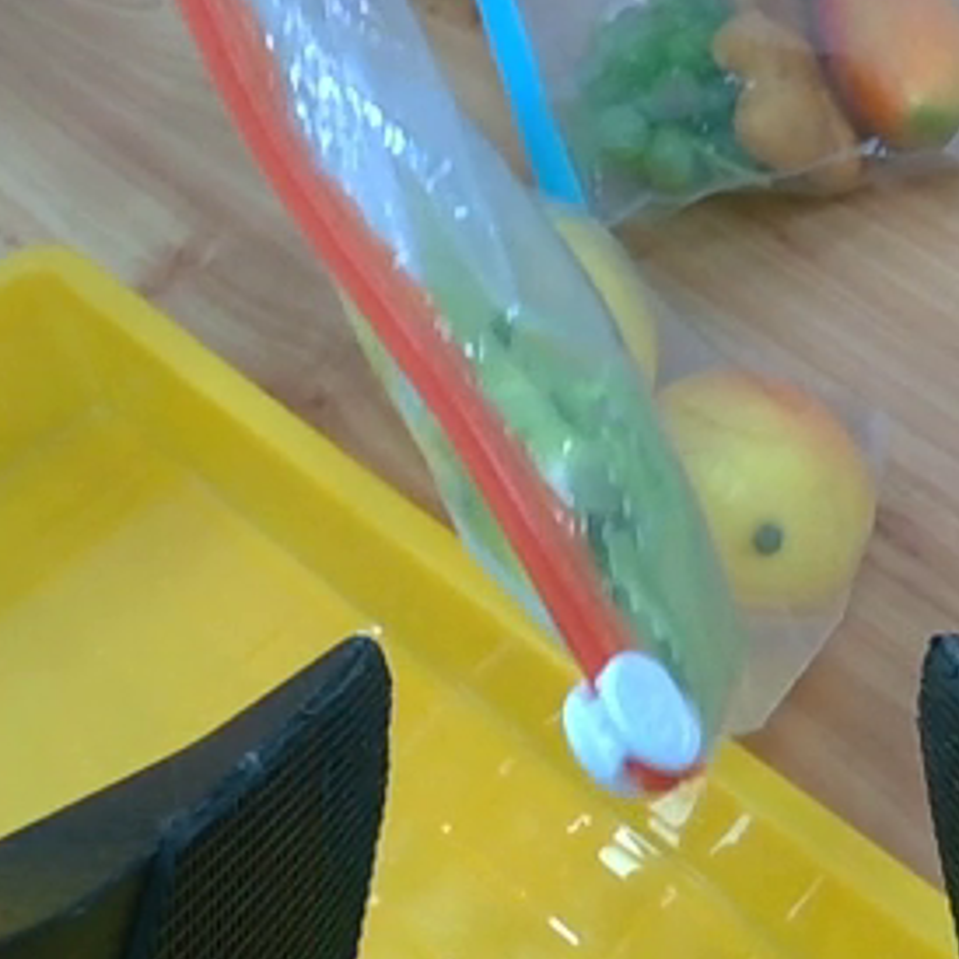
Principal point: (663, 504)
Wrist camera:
Tell me the coordinates of the white slider in the camera's frame of reference, where the axes are x right, y down, z forward, in meters. Answer: (-0.004, 0.027, 0.174)
